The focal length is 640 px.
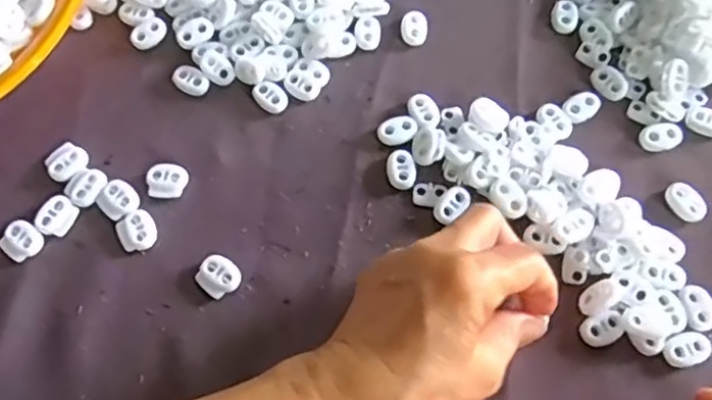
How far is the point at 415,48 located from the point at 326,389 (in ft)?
0.722

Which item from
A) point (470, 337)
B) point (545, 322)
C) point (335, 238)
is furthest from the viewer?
point (335, 238)

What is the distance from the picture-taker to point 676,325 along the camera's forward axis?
310 millimetres

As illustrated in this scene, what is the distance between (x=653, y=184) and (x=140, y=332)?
281 mm

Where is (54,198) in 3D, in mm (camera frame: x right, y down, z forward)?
(-163, -1, 345)

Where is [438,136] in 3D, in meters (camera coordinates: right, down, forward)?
(0.045, -0.035, 0.350)

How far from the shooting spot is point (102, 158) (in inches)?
14.14

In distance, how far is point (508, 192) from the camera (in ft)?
1.097

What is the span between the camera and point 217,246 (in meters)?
0.338

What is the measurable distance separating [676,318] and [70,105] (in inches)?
13.70

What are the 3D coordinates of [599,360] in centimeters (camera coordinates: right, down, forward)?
(11.8, 7.8, 31.1)

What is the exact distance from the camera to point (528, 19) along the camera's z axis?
389 millimetres

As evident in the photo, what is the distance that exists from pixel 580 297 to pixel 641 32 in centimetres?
16.4

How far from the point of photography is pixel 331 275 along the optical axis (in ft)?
1.084

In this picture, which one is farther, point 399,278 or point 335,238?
point 335,238

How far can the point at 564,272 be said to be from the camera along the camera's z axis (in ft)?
1.071

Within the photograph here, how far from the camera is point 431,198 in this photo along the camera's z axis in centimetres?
34.4

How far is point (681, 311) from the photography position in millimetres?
313

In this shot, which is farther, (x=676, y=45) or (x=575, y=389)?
(x=676, y=45)

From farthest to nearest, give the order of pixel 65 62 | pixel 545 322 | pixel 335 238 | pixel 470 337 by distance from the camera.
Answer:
pixel 65 62
pixel 335 238
pixel 545 322
pixel 470 337

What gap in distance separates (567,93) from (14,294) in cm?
32.1

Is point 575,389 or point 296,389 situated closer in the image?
point 296,389

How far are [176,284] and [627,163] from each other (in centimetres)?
25.2
